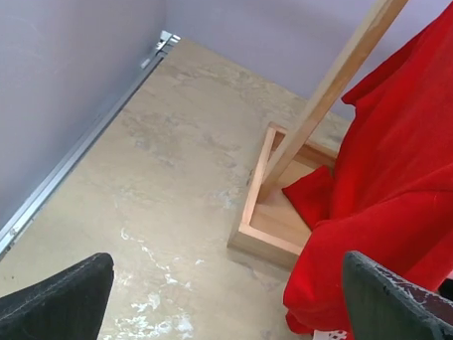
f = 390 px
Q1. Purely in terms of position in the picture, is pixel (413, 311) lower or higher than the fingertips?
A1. lower

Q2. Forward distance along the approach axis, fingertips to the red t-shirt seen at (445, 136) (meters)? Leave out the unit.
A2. 0.171

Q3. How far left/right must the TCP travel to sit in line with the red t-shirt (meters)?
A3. 0.175 right

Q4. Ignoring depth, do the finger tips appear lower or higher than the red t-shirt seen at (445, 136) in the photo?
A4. lower

